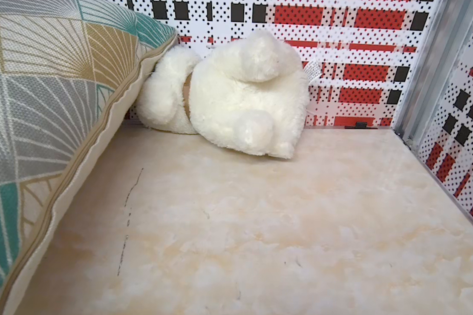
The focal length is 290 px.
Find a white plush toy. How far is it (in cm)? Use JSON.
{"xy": [237, 96], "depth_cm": 33.5}
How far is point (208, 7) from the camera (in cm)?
39.8
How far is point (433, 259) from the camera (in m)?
0.265
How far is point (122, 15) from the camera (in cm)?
32.2
